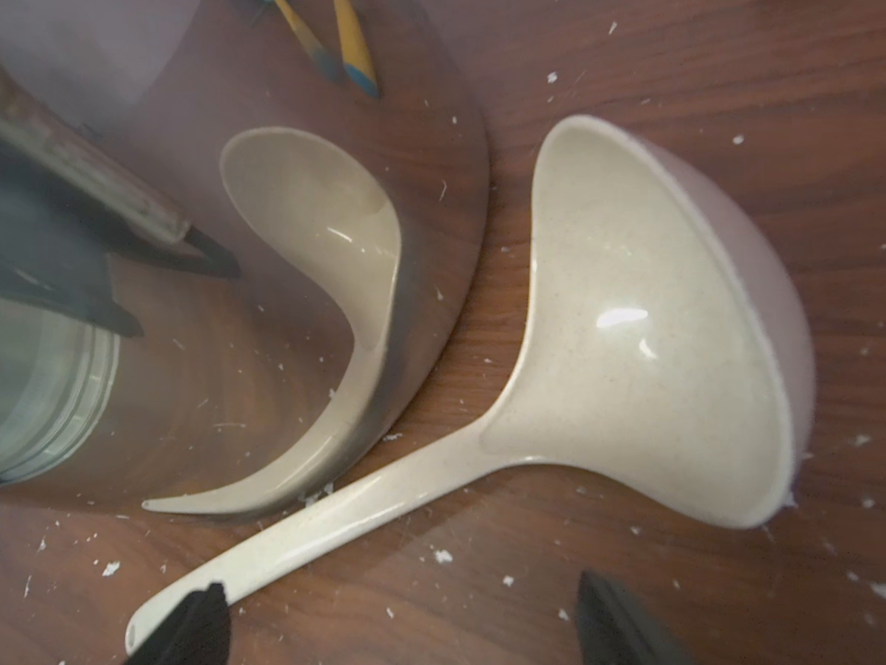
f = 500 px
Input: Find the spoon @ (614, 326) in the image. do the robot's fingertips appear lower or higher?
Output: The robot's fingertips are lower in the image.
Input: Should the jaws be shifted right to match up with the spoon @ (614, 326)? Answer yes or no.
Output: Yes
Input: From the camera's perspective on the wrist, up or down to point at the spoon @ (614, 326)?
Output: Move the hand up.
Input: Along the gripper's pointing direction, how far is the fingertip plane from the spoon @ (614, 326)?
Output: Looks like 5.7 cm.
